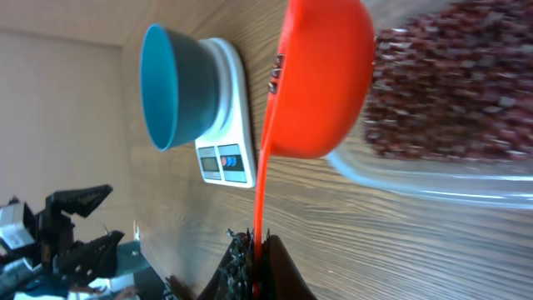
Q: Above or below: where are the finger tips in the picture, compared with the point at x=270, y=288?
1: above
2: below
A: 1: above
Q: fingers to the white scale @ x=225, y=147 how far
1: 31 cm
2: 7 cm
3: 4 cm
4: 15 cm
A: 1: 31 cm
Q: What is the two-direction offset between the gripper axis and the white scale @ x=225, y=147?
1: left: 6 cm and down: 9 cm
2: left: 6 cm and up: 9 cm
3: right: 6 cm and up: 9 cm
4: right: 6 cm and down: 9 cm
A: 1: left: 6 cm and down: 9 cm
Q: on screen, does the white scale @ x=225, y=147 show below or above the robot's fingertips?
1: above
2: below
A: 1: above
